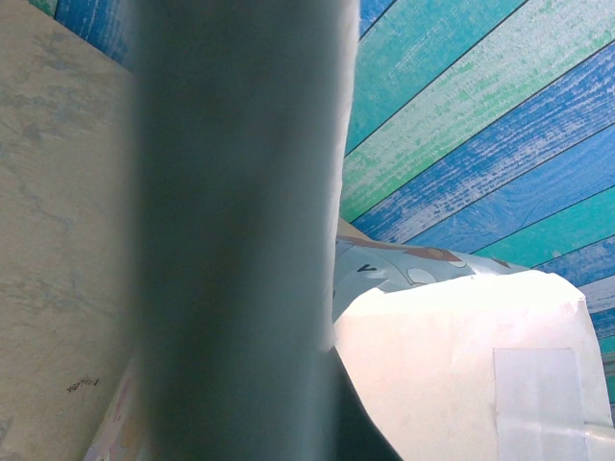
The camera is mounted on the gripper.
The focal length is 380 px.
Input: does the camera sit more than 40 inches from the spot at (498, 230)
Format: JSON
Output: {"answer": false}
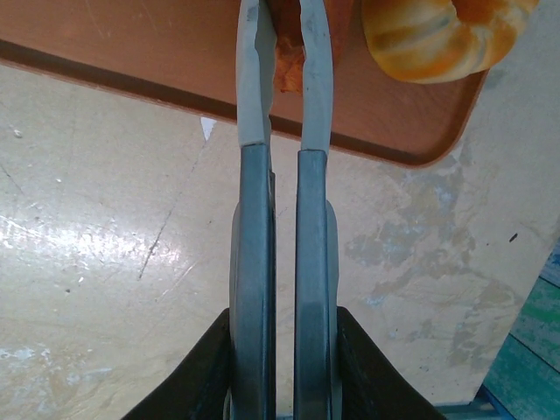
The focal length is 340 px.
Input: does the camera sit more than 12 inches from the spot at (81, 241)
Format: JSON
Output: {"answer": false}
